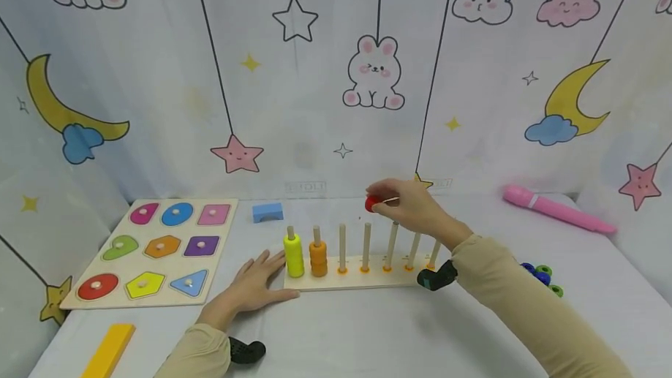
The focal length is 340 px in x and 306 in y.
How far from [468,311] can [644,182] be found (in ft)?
1.474

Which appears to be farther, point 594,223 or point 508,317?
point 594,223

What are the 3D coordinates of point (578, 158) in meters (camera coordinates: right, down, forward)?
(0.546, -0.077, 0.742)

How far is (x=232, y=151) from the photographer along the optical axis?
0.719 m

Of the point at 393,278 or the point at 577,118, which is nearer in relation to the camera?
the point at 393,278

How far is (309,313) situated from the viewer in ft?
1.818

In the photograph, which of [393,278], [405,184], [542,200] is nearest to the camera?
[405,184]

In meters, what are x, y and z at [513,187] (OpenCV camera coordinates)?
(0.420, -0.005, 0.785)

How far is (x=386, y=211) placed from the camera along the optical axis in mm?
506

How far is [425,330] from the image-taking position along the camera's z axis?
52.0 centimetres

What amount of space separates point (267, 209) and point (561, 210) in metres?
0.650

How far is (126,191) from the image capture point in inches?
30.37

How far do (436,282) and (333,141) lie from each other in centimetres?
39.1

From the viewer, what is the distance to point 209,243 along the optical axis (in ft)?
2.235

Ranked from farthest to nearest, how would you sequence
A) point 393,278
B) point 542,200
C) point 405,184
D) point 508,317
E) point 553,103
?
point 542,200, point 553,103, point 393,278, point 405,184, point 508,317

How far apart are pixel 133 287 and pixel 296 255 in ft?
0.921

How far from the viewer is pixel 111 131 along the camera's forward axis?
2.246 ft

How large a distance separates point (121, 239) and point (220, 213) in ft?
0.605

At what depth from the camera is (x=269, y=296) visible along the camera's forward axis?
0.548 metres

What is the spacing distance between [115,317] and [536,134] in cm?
85.8

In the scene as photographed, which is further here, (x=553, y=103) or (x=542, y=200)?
(x=542, y=200)

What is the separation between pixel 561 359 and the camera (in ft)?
1.042

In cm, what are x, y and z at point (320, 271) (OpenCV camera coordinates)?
(-2.7, 16.2, 59.8)
